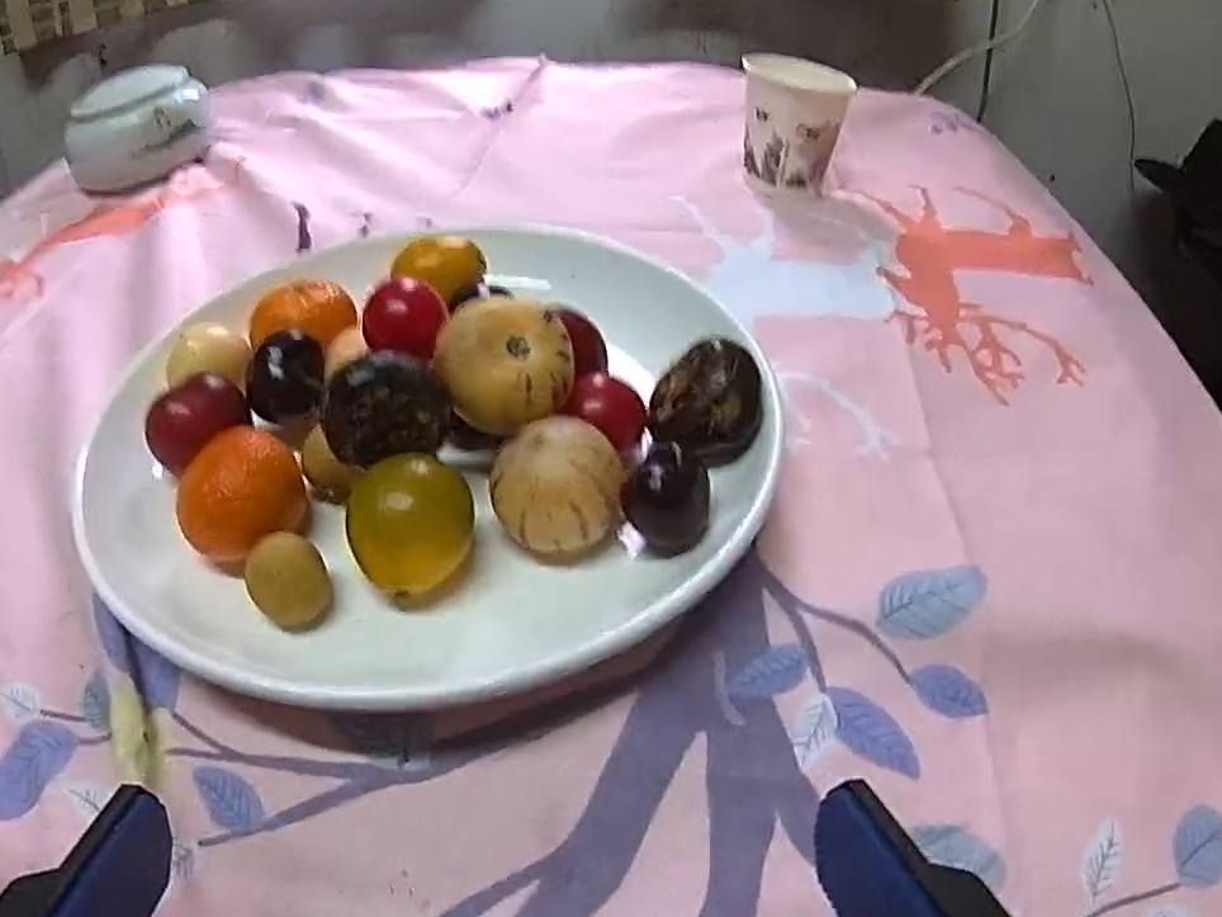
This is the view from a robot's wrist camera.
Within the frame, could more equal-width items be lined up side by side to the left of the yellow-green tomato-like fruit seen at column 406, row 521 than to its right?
no
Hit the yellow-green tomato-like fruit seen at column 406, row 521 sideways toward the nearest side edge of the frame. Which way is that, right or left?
left
